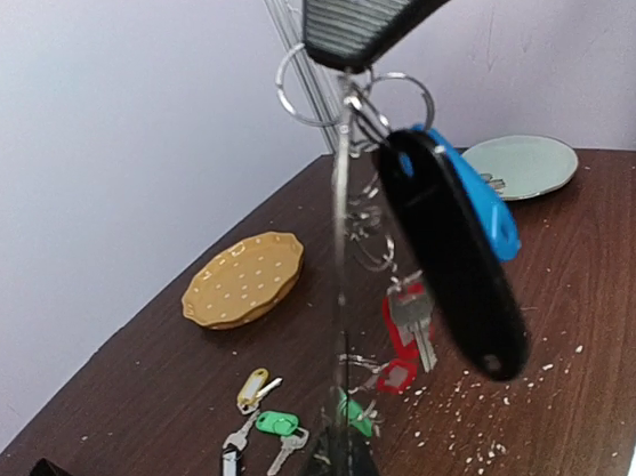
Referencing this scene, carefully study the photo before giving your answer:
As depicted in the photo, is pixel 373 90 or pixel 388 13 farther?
pixel 373 90

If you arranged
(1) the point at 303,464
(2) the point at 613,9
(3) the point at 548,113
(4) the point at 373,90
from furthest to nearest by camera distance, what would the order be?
(4) the point at 373,90 > (3) the point at 548,113 > (2) the point at 613,9 > (1) the point at 303,464

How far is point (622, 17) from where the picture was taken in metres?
0.371

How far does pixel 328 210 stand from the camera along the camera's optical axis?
648mm

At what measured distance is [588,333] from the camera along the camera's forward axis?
0.266 meters

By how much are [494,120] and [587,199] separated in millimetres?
284

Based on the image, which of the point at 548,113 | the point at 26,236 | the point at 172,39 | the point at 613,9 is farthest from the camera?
the point at 172,39

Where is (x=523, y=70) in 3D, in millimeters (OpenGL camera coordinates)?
(339, 285, -538)

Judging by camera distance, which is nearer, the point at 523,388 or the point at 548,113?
the point at 523,388

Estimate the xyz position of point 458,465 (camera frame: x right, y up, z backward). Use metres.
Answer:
(0.100, -0.164, -0.231)

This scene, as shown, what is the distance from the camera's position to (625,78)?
0.416 metres

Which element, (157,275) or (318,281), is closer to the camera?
(318,281)

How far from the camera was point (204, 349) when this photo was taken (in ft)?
1.522

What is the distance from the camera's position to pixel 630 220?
0.339 meters

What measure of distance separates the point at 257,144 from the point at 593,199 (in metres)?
0.628

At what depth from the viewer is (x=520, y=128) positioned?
1.987ft

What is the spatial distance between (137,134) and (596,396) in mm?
718

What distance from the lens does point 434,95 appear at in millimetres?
688

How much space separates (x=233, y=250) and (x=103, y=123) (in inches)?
12.35

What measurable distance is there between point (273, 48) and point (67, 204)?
537 millimetres

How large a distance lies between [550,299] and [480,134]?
449 millimetres

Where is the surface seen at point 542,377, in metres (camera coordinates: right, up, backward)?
(0.179, -0.111, -0.257)

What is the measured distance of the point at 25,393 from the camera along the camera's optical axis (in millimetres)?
478
